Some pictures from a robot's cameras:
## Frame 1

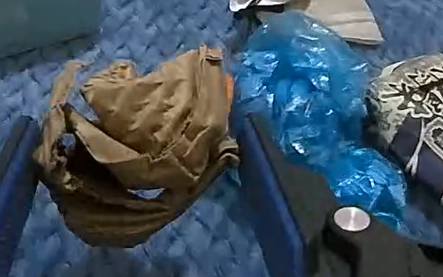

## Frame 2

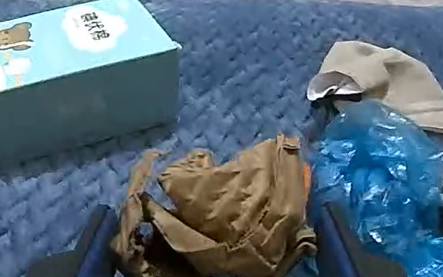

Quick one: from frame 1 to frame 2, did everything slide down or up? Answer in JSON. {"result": "down"}
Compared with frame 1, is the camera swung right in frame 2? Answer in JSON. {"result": "no"}
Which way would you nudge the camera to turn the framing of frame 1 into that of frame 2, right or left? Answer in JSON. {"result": "left"}
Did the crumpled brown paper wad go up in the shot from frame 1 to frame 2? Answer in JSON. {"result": "no"}
